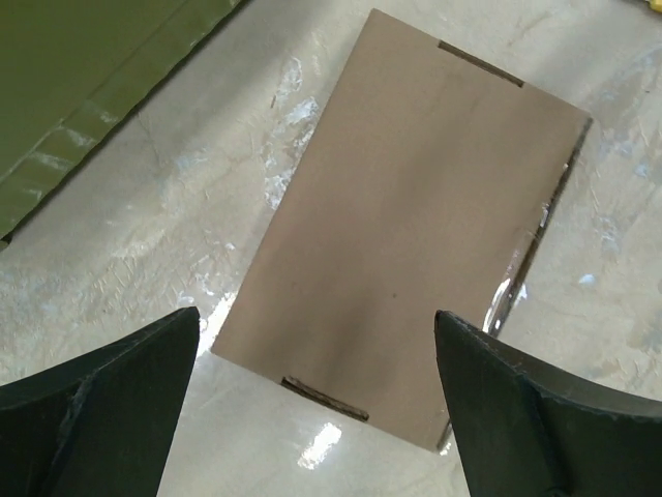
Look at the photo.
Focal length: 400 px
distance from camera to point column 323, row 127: 210 mm
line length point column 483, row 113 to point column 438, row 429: 169 mm
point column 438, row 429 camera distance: 213 mm
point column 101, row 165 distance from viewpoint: 239 mm
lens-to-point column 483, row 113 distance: 212 mm
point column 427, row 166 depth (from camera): 211 mm
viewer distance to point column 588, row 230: 248 mm
